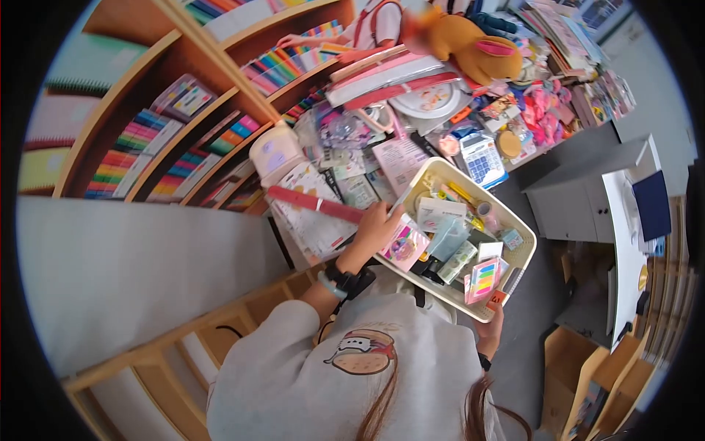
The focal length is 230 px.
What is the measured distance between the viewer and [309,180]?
57.5cm

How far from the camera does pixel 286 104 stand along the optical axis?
1.666 ft

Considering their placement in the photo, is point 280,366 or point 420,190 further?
point 420,190

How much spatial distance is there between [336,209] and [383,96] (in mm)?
302

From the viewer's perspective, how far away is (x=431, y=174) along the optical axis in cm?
52.4

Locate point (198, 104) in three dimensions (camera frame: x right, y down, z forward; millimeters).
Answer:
(-324, -224, 323)

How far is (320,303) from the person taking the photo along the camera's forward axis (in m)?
0.361

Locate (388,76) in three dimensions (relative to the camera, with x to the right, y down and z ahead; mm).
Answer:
(67, -331, 459)

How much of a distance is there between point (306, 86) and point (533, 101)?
71.9 cm

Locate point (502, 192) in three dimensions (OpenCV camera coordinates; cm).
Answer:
(87.3, -15.1, 119.0)

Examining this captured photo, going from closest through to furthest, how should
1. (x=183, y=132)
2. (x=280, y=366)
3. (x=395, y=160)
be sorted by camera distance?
(x=280, y=366), (x=183, y=132), (x=395, y=160)

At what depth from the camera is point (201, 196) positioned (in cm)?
66.4

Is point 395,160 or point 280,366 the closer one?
point 280,366

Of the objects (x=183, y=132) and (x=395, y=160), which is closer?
(x=183, y=132)

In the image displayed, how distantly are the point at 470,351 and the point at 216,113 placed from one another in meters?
0.655

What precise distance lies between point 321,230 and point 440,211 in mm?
293

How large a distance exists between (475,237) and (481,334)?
0.238m

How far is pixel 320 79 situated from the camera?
1.575ft

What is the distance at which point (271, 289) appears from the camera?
695 millimetres

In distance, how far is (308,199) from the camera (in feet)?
1.836

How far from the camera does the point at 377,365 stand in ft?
0.643

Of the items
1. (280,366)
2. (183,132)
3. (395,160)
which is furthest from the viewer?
(395,160)

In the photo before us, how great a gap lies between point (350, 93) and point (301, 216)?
1.076 ft
